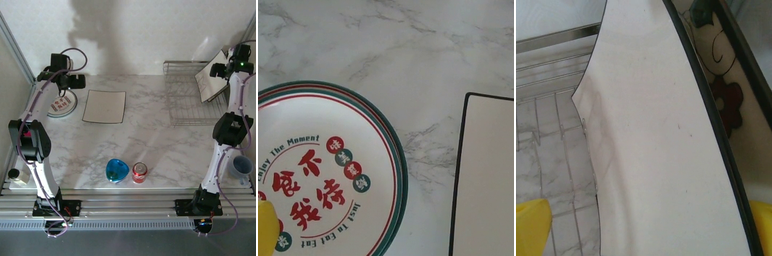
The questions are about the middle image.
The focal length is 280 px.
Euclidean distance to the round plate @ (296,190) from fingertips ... 20.0 cm
